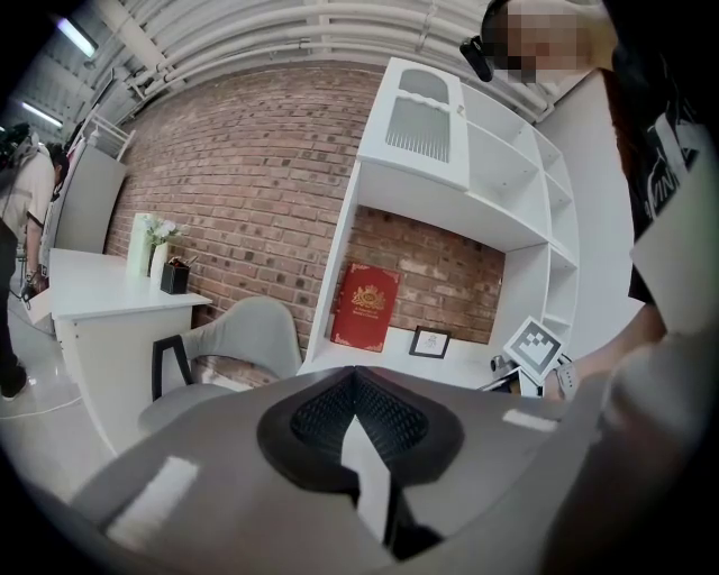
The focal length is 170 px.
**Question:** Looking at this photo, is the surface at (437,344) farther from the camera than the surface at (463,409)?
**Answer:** yes

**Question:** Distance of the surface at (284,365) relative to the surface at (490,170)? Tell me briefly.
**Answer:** Somewhere around 1.200 m.

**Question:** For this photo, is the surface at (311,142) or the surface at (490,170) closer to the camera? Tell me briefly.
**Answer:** The closer one is the surface at (490,170).

